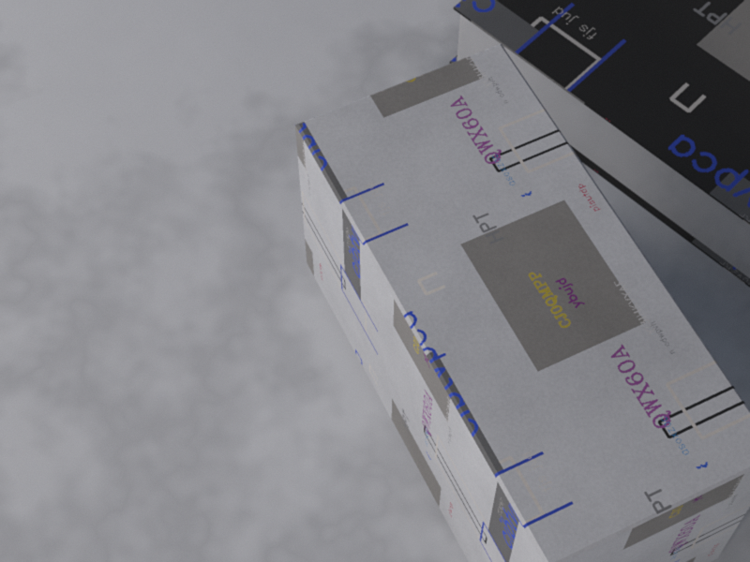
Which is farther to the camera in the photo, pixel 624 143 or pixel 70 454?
pixel 624 143

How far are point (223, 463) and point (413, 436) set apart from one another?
57 mm

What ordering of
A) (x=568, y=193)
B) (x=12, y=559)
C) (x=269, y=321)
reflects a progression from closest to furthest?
(x=568, y=193), (x=12, y=559), (x=269, y=321)

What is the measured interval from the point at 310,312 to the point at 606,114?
0.354 feet

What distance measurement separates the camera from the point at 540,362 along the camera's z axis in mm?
346

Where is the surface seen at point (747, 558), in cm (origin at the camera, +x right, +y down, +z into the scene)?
(10.3, 7.7, 39.8)

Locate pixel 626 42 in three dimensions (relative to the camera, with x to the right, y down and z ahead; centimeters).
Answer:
(7.9, -7.5, 45.1)

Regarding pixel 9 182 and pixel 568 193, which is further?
pixel 9 182

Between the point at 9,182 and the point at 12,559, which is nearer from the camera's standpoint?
the point at 12,559

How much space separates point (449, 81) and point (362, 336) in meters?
0.077

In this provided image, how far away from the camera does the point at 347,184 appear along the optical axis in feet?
1.217

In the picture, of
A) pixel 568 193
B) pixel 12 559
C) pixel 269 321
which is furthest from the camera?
pixel 269 321

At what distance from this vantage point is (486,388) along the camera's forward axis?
0.342 metres

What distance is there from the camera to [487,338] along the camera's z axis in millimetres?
349

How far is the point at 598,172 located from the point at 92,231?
16.1 centimetres

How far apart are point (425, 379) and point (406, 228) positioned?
39mm

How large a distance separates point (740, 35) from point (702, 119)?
0.118ft

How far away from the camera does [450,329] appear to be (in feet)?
1.148

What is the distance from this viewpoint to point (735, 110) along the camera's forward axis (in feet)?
1.438

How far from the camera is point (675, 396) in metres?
0.341

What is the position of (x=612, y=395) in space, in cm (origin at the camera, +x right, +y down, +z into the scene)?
(5.6, 2.7, 34.1)

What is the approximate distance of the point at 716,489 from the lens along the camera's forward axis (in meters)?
0.332

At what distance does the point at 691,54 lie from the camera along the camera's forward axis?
449 mm
